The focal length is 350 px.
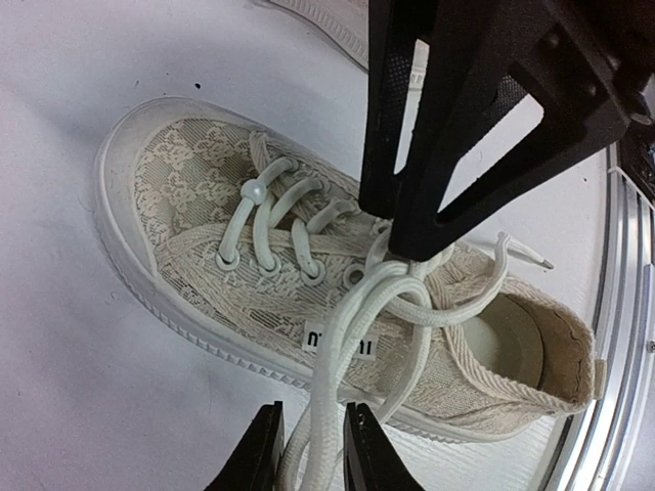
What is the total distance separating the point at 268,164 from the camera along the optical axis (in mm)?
134

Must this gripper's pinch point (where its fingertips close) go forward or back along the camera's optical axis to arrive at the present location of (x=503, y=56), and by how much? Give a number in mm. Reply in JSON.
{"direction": "back", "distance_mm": 40}

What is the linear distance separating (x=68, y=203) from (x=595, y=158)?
0.45 meters

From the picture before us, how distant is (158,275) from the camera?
0.392 feet

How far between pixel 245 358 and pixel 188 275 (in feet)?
0.13

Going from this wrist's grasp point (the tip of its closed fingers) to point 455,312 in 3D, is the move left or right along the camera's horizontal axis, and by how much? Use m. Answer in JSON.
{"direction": "right", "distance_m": 0.041}

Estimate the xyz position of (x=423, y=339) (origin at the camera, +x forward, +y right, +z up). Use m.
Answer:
(0.098, 0.031, -0.030)

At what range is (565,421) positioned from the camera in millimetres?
176

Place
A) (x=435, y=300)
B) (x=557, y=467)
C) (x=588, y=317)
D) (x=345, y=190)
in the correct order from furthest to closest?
1. (x=588, y=317)
2. (x=557, y=467)
3. (x=345, y=190)
4. (x=435, y=300)

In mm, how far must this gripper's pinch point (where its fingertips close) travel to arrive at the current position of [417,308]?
43

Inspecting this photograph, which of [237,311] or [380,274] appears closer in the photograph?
[380,274]

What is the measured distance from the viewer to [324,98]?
0.22 metres

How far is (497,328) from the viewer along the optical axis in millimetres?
144

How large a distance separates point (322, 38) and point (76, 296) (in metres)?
0.24

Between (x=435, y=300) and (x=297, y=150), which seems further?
(x=297, y=150)

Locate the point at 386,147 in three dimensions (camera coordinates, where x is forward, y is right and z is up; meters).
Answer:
(0.102, 0.021, 0.028)

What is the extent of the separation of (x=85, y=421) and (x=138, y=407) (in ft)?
0.10

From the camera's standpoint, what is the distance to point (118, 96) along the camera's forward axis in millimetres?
190

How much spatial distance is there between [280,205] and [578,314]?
9.31 inches

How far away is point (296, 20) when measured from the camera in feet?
0.80

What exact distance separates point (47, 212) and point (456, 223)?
0.20m

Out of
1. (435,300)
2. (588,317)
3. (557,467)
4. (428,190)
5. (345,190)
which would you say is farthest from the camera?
(588,317)

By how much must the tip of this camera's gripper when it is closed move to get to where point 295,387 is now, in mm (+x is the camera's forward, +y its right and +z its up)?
(63, -12, -19)

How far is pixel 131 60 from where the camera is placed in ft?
0.66

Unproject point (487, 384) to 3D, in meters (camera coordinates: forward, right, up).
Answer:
(0.099, 0.056, -0.048)

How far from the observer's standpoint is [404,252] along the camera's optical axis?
96 millimetres

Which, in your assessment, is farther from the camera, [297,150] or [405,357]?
[297,150]
